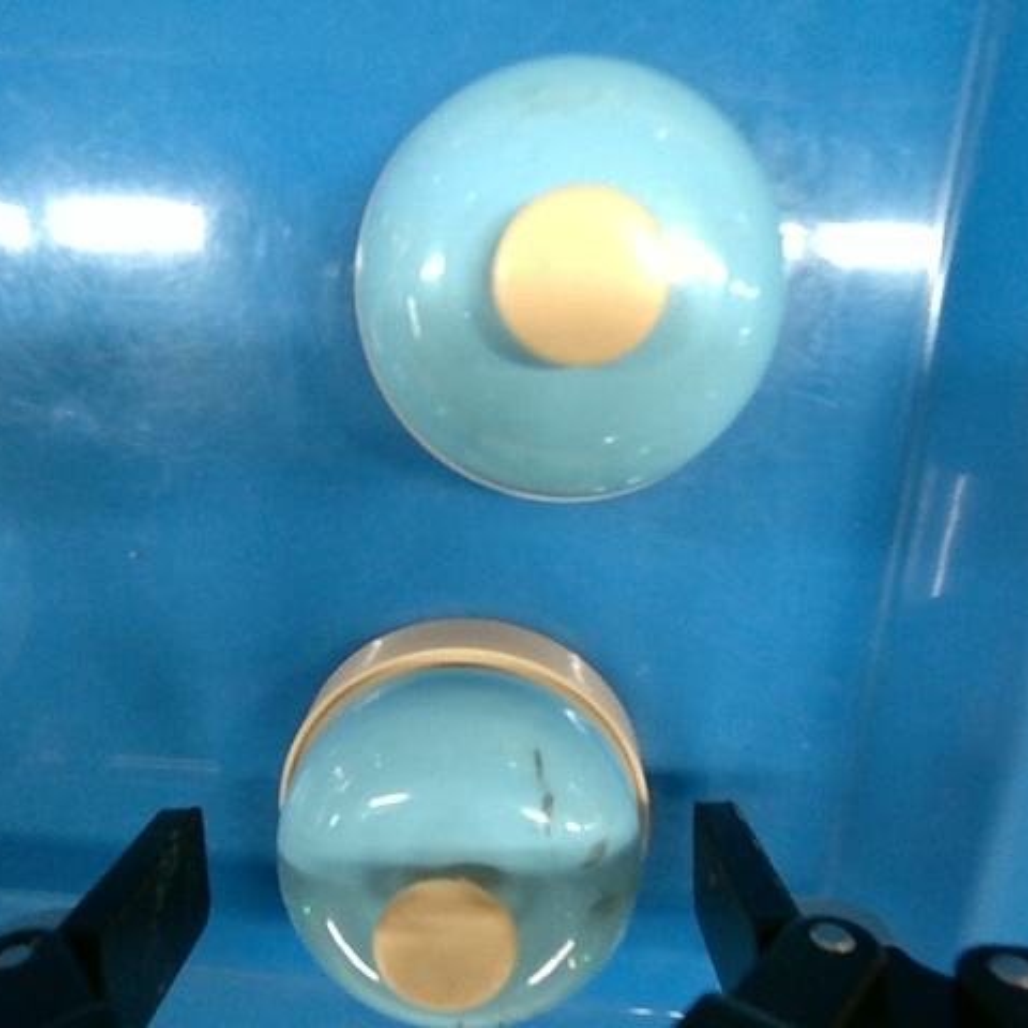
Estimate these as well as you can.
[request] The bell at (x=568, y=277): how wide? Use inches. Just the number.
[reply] 2.2
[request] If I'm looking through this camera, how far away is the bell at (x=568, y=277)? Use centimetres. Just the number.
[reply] 9.2
